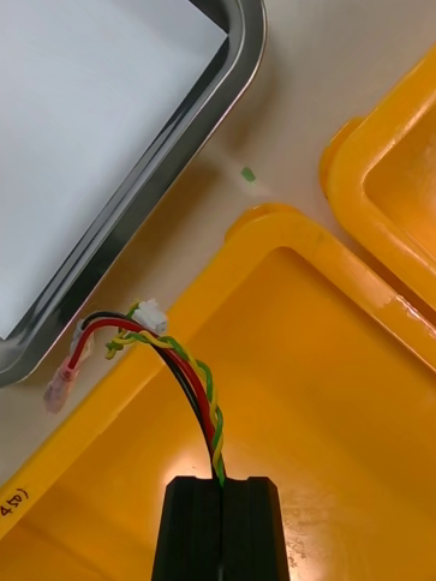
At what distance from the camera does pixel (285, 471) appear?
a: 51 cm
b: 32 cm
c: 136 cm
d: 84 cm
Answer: b: 32 cm
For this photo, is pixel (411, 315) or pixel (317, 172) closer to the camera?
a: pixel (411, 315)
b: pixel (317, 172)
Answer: a: pixel (411, 315)
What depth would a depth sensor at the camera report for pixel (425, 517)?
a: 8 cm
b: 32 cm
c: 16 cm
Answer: b: 32 cm
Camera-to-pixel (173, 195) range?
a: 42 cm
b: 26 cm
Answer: b: 26 cm
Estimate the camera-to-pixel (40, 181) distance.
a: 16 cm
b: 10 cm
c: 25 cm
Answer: c: 25 cm
